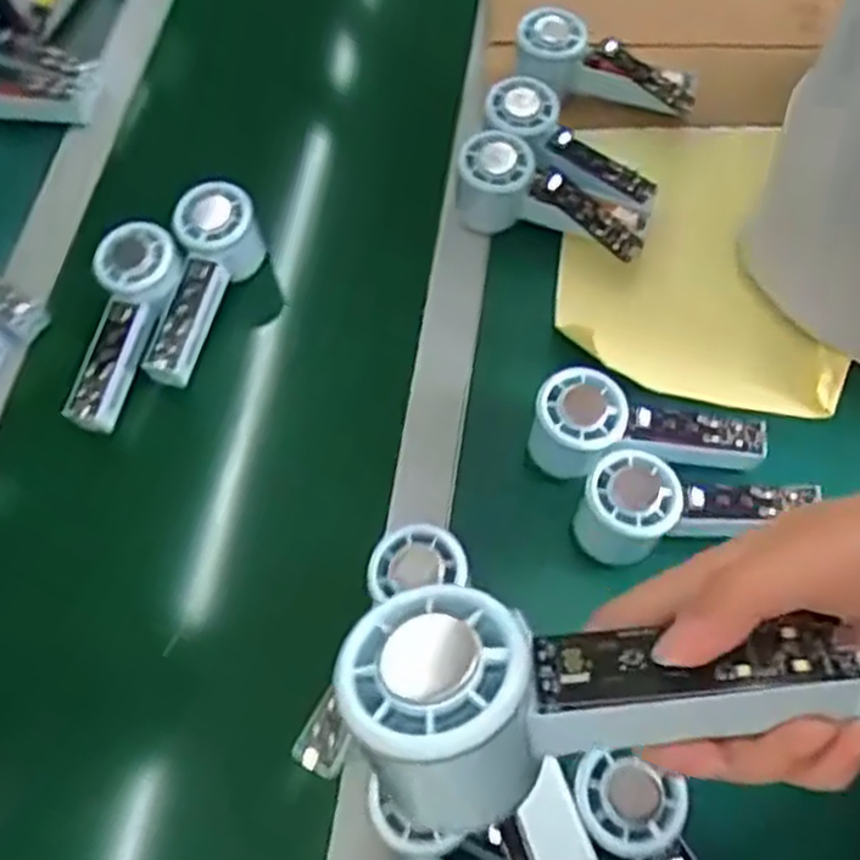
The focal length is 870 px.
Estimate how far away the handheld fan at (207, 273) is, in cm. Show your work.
Endpoints: (227, 181), (183, 388)
Actual size ≈ 16.1 cm
Size in the image = √((227 − 183)² + (388 − 181)²) = 212 px
Depth = focal length × actual size ÷ size in the image = 870 × 16.1 ÷ 212 = 66.1 cm
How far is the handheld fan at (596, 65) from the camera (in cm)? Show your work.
Endpoints: (517, 26), (687, 113)
Actual size ≈ 15.9 cm
Size in the image = √((687 − 517)² + (113 − 26)²) = 191 px
Depth = focal length × actual size ÷ size in the image = 870 × 15.9 ÷ 191 = 72.4 cm
